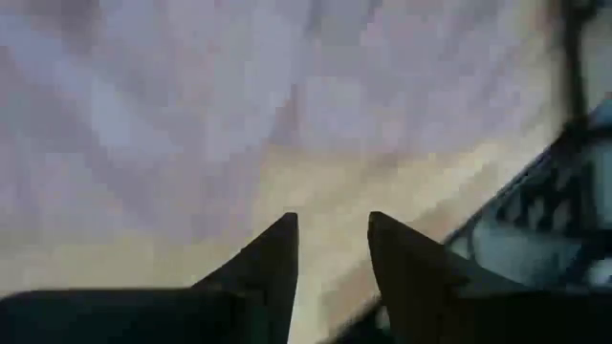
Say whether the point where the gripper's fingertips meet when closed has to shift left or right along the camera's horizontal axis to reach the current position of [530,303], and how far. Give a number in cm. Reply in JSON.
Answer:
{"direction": "right", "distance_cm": 1.9}

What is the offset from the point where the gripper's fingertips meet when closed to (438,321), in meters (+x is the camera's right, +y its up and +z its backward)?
(0.016, -0.011, 0.047)

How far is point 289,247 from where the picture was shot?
7.8cm

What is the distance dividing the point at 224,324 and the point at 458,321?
0.139 feet

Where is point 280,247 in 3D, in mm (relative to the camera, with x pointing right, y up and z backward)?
(-7, -18, -76)

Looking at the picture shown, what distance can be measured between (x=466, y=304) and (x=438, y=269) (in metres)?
0.012

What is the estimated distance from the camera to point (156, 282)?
0.814 ft

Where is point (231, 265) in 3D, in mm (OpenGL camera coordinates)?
(-16, -19, -66)

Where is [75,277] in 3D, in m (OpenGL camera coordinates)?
(-0.167, -0.073, -0.219)

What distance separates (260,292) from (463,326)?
0.036m

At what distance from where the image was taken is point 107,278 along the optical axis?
0.230 metres

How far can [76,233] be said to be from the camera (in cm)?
21.9

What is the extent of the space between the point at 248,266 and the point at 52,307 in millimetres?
36

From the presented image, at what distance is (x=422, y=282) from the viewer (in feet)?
0.223

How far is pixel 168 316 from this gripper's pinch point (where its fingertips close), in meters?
0.079

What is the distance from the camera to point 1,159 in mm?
197

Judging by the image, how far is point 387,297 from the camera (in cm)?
8.8

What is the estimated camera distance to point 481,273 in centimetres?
6.4

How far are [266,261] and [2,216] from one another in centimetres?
22.8

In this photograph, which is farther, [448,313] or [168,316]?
[448,313]

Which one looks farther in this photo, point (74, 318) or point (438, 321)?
point (438, 321)

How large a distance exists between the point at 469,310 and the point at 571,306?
0.063ft

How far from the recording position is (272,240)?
3.17 inches
